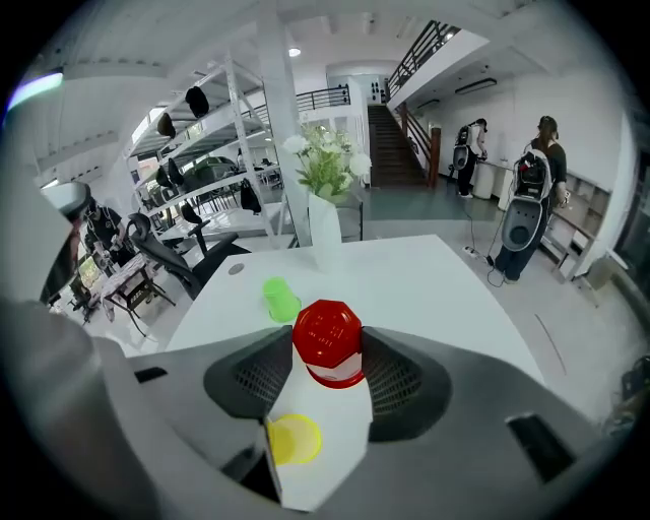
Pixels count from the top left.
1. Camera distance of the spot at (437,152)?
The spot at (437,152) sits about 2329 millimeters away.
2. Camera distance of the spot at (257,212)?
The spot at (257,212) sits about 1120 millimeters away.
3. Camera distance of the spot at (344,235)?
The spot at (344,235) sits about 1230 millimeters away.
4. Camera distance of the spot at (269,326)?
The spot at (269,326) sits about 288 millimeters away.
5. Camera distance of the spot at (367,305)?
The spot at (367,305) sits about 306 millimeters away.
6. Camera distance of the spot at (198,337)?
The spot at (198,337) sits about 265 millimeters away.
